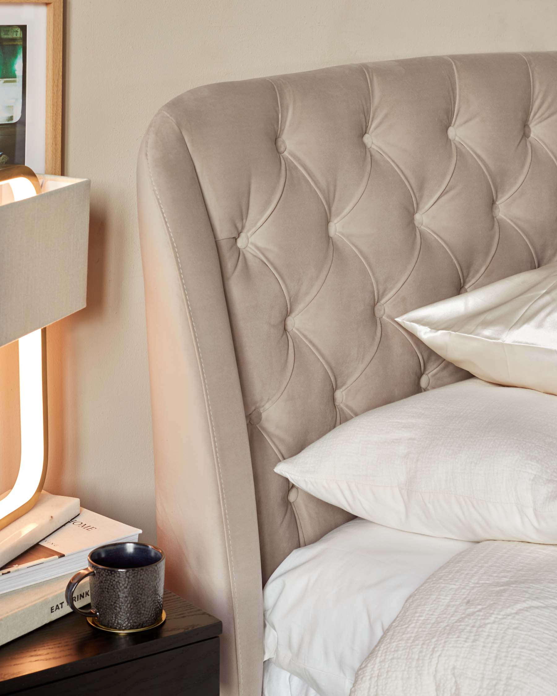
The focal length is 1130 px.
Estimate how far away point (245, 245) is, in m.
1.489
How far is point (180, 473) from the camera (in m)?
1.468
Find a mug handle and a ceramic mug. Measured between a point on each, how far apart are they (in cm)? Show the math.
Mug handle: at (73, 588), depth ≈ 128.6 cm
Ceramic mug: at (123, 586), depth ≈ 127.0 cm
Gap across the image ≈ 5.9 cm
Depth gap = 128.6 − 127.0 = 1.6 cm
Distance = √(gap across the image² + depth gap²) = √(5.9² + 1.6²) = 6.1 cm
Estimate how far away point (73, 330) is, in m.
1.613
